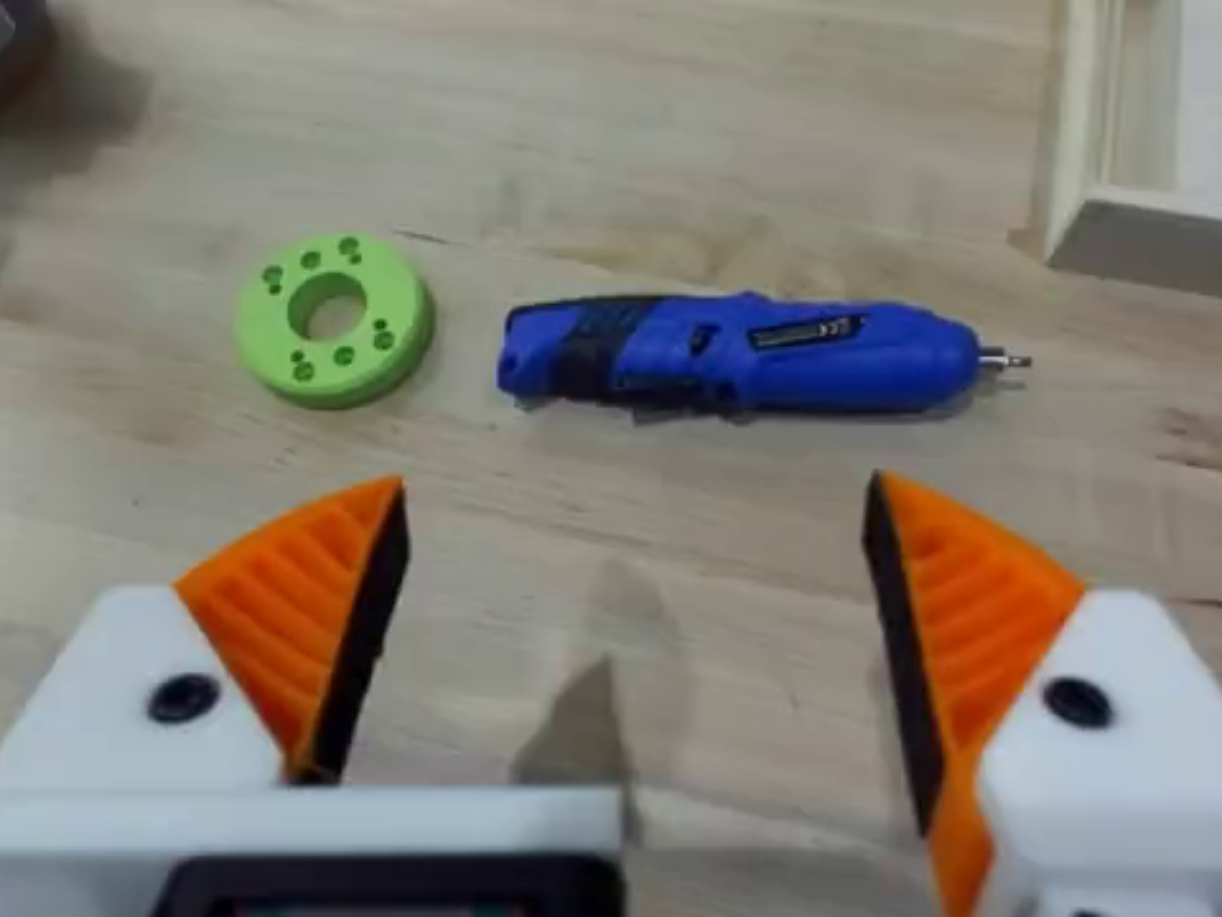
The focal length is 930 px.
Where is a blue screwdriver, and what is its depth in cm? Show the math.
Pixel: (729, 355)
Endpoints: (502, 354), (1006, 354)
Size in the image = 1006 − 502 = 504 px
Physical size ≈ 22.1 cm
Distance = focal length × physical size ÷ size in the image = 930 × 22.1 ÷ 504 = 40.8 cm
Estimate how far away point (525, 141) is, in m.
0.491
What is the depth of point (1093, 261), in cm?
42.9
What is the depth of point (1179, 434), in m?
0.403
